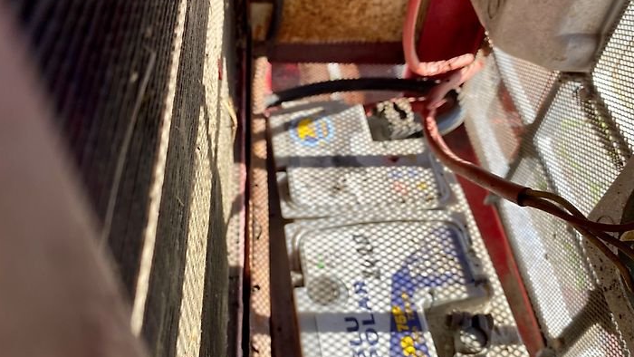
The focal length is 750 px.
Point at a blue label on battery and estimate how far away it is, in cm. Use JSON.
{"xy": [411, 311], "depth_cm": 61.0}
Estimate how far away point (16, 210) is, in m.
0.276
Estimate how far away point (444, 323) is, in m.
0.628
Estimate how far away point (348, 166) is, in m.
0.712
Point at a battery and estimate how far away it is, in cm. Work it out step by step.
Pixel: (382, 285)
Opposite edges: (297, 320), (504, 294)
Apparent size = sqrt((504 - 297)^2 + (320 - 294)^2) = 209 px
Real size ≈ 17.4 cm
Depth = focal length * real size / apparent size = 750 * 17.4 / 209 = 62.4 cm
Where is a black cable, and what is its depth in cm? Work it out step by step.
Pixel: (350, 86)
Opposite edges: (264, 99), (435, 82)
Apparent size = sqrt((435 - 264)^2 + (99 - 82)^2) = 172 px
Real size ≈ 18.1 cm
Depth = focal length * real size / apparent size = 750 * 18.1 / 172 = 78.9 cm
